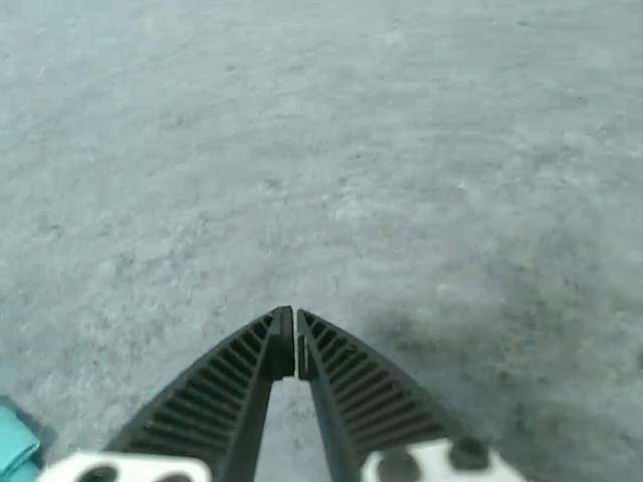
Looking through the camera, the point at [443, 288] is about eighteen centimetres away.
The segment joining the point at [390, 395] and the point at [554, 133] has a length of seventeen centimetres.
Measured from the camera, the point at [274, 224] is nineteen centimetres away.
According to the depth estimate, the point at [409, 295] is eighteen centimetres from the camera.
